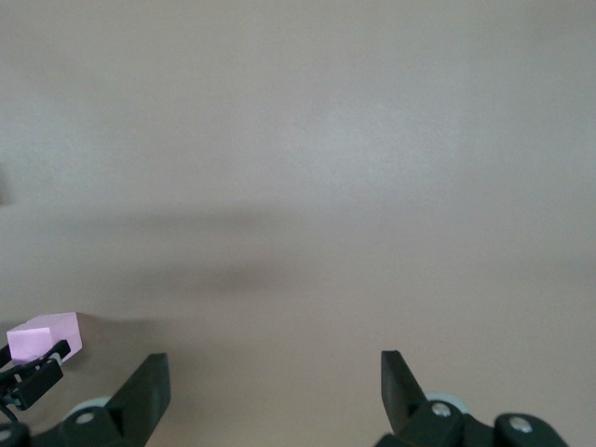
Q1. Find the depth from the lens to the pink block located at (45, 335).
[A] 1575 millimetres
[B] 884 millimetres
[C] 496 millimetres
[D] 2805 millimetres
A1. C

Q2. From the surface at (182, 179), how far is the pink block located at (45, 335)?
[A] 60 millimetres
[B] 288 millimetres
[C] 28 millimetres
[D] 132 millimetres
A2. B

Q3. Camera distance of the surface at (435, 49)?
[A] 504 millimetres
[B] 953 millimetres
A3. A

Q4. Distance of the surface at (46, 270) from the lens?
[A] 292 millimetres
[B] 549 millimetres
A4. B

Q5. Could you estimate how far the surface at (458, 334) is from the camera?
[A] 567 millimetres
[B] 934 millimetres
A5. A

